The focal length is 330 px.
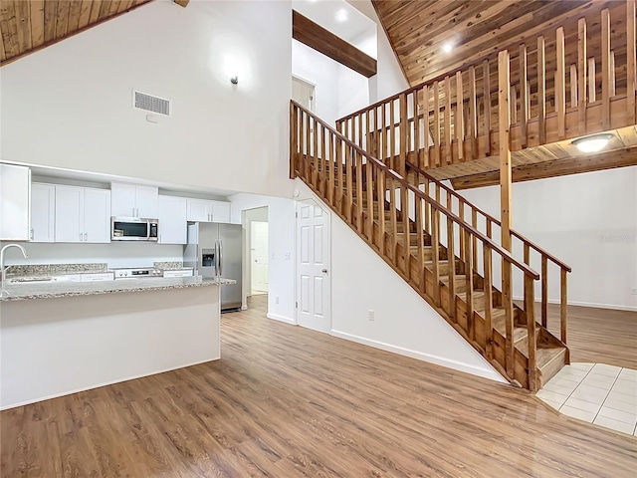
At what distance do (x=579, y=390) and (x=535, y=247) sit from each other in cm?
160

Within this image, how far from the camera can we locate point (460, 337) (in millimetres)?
3283

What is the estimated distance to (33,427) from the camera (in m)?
2.30

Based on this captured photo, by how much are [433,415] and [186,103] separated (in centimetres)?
432

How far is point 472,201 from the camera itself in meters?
8.09

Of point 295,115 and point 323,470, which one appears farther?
point 295,115

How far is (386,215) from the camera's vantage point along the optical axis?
16.4 feet

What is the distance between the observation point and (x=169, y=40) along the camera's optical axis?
4.09 metres

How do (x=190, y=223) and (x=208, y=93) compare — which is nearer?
(x=208, y=93)

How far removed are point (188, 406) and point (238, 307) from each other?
13.1 feet

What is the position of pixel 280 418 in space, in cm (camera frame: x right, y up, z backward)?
(-28, -130, -240)

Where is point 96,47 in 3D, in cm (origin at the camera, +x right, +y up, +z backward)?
(-239, 206, -355)

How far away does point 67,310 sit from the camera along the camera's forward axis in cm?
291

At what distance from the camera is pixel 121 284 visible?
333 cm

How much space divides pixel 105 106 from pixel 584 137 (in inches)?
192

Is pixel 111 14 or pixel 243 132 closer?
pixel 111 14

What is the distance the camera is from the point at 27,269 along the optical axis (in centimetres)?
495

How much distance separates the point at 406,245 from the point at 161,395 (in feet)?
9.14

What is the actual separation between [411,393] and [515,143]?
8.88 feet

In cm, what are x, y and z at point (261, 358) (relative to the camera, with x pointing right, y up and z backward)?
(-64, -133, -371)

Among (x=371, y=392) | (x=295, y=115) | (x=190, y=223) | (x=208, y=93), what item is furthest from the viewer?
(x=190, y=223)

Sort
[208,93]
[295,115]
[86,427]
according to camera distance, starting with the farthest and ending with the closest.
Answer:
[295,115] > [208,93] > [86,427]

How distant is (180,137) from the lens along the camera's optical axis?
417cm
